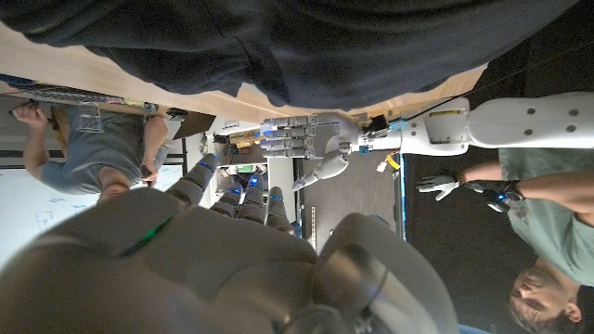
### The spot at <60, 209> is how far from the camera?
1.368m.

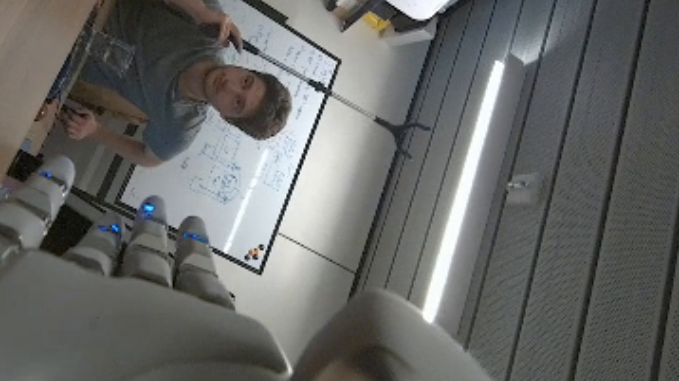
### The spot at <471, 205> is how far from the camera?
1.990m.

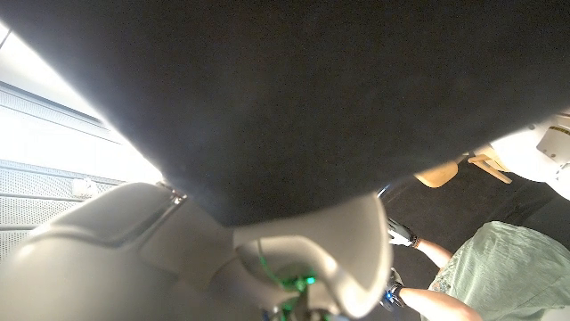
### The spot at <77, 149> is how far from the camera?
1.332m.

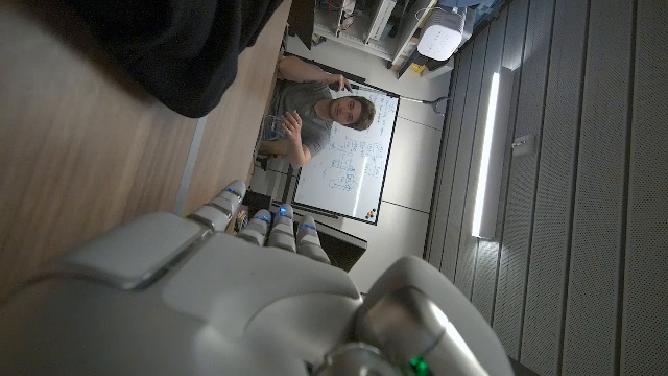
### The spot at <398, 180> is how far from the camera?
2.364m.

